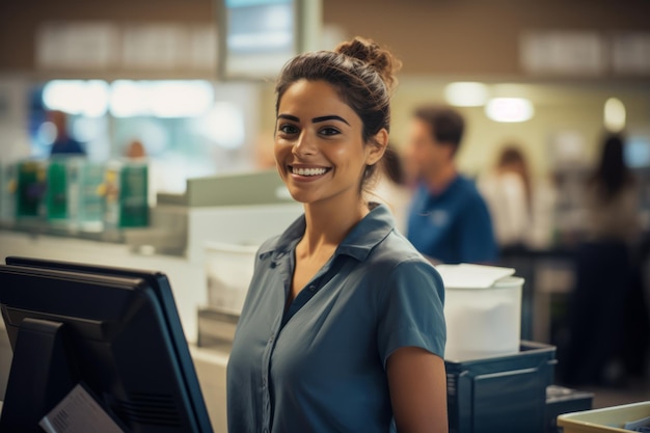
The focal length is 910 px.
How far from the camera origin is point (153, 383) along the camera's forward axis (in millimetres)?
1407

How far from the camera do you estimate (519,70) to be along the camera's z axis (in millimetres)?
7375

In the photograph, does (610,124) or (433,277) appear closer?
(433,277)

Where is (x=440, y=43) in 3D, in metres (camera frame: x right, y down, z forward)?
(0.91, -1.37, 7.21)

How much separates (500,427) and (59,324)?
98 centimetres

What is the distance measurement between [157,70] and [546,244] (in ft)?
11.4

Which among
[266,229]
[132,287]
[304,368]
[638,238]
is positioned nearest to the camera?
[132,287]

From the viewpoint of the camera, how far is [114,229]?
3127 mm

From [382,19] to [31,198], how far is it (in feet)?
13.9

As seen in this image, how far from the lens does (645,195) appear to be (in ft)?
23.8

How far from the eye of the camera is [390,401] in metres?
1.64

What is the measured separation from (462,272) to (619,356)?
181 inches

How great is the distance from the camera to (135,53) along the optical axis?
7.53 metres

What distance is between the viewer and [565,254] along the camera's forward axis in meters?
6.50

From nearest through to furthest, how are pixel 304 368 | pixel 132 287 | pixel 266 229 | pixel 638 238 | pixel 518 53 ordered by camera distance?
pixel 132 287
pixel 304 368
pixel 266 229
pixel 638 238
pixel 518 53

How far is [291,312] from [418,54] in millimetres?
5739

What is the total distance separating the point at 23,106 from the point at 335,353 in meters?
7.36

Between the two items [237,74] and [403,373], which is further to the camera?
[237,74]

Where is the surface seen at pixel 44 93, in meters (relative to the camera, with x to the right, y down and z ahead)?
(-2.58, -1.13, 8.39)

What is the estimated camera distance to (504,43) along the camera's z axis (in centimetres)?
729

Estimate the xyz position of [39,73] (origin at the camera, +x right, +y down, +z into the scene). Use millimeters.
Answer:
(-2398, -1206, 7688)

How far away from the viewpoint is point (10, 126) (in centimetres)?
843

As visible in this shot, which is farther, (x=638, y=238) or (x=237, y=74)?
(x=638, y=238)
